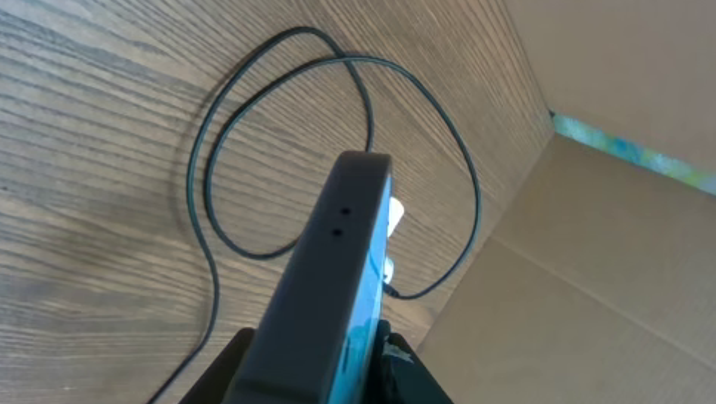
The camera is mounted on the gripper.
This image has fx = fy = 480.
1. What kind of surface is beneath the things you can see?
A wood-grain surface
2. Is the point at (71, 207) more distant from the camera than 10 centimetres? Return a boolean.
true
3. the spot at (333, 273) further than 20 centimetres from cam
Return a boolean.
false
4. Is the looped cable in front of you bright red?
No, it's black.
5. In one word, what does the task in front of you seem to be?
Unclear
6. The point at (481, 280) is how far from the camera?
around 85.7 centimetres
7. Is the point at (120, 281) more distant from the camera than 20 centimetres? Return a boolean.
true
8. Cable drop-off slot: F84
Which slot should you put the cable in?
The cable should go in slot F84.
